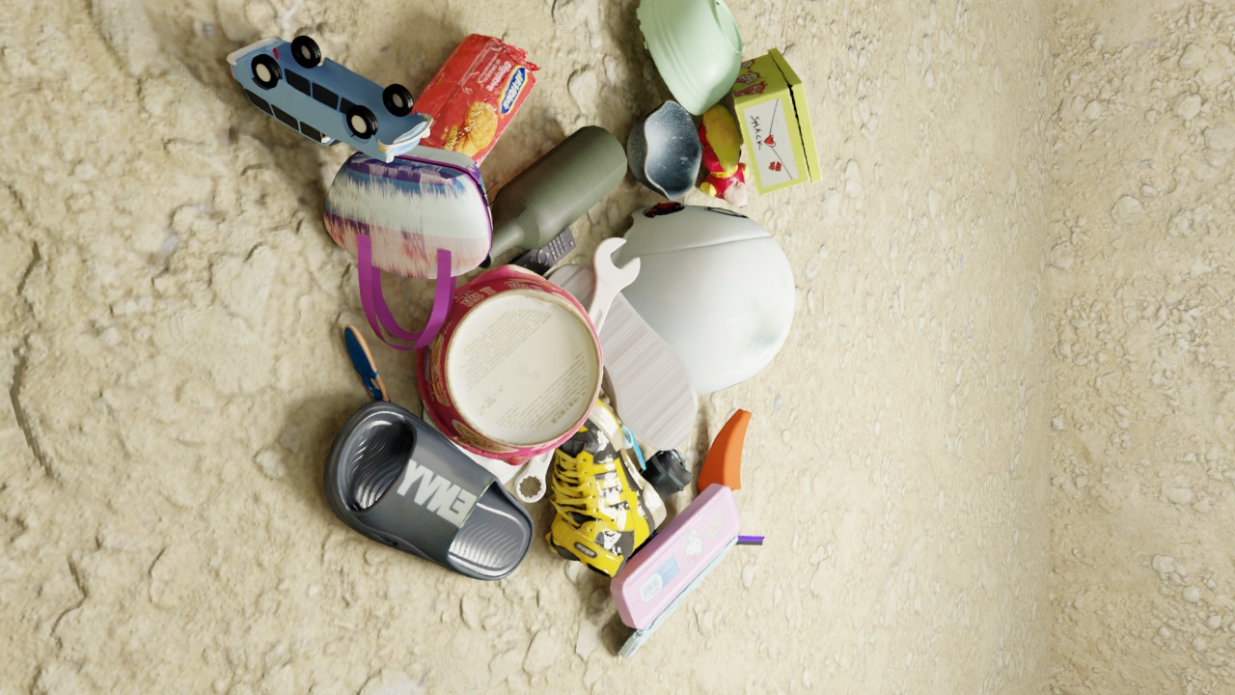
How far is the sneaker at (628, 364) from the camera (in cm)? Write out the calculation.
Opposite edges: (585, 265), (677, 448)
Physical span parallel to the image plane ~ 21.6 cm
Apparent span = sqrt((677 - 585)**2 + (448 - 265)**2) = 205 px
Focal length ~ 890 px
Depth = focal length * physical span / apparent span = 890 * 21.6 / 205 = 93.8 cm
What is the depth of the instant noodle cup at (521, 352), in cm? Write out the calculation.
Opposite edges: (561, 288), (464, 448)
Physical span parallel to the image plane ~ 16.9 cm
Apparent span = sqrt((561 - 464)**2 + (448 - 288)**2) = 187 px
Depth = focal length * physical span / apparent span = 890 * 16.9 / 187 = 80.4 cm
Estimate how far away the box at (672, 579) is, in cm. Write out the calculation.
Opposite edges: (727, 487), (621, 655)
Physical span parallel to the image plane ~ 24.4 cm
Apparent span = sqrt((727 - 621)**2 + (655 - 487)**2) = 199 px
Depth = focal length * physical span / apparent span = 890 * 24.4 / 199 = 109.1 cm
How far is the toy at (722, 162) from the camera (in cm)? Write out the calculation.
Opposite edges: (721, 104), (728, 204)
Physical span parallel to the image plane ~ 12.5 cm
Apparent span = sqrt((728 - 721)**2 + (204 - 104)**2) = 100 px
Depth = focal length * physical span / apparent span = 890 * 12.5 / 100 = 111.2 cm
